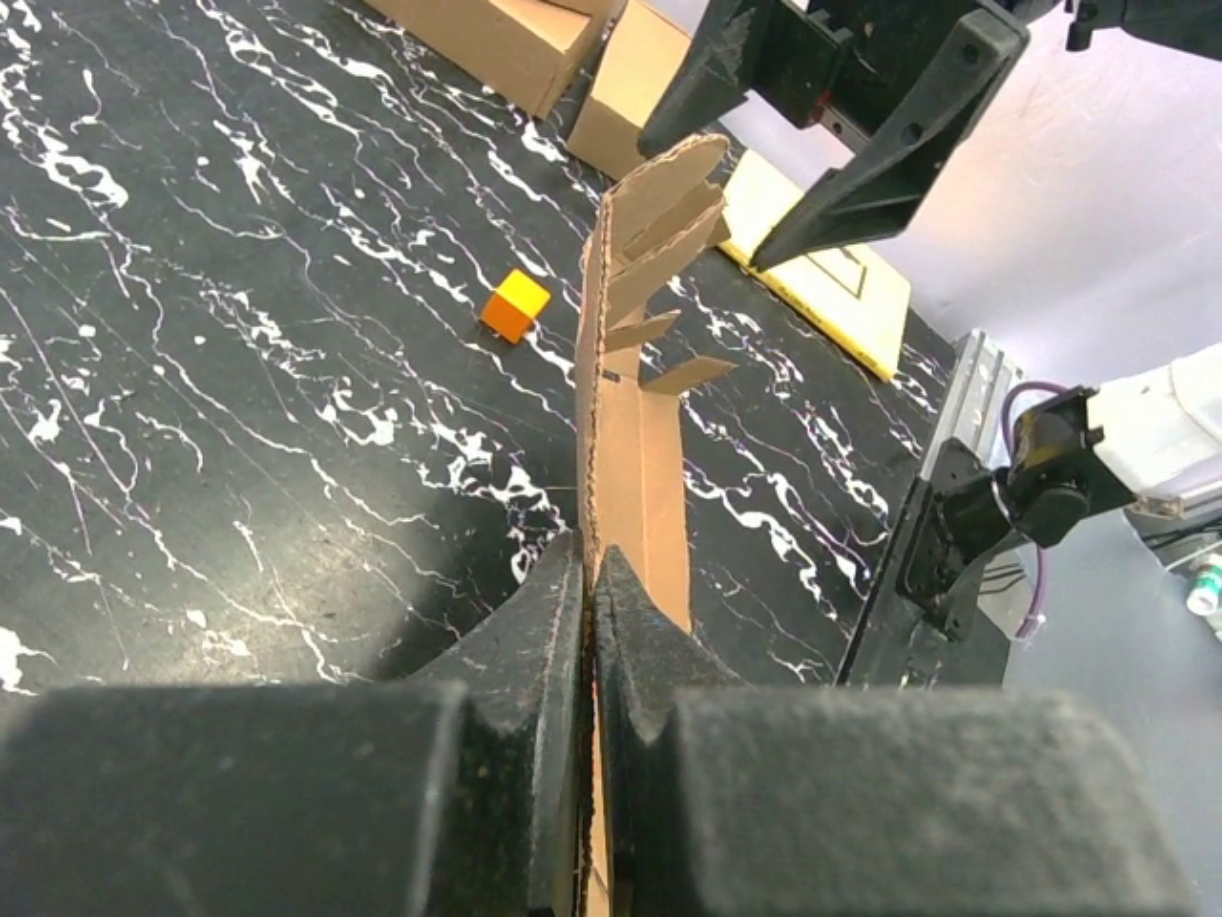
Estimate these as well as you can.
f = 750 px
Q1. I'm about to grab the small orange cube. How wide is it (mm)? Reply in plain English.
A1. Just about 31mm.

Q2. How far into the scene is the small orange cube, counting from the camera (mm)? Reply in plain English.
A2. That's 464mm.

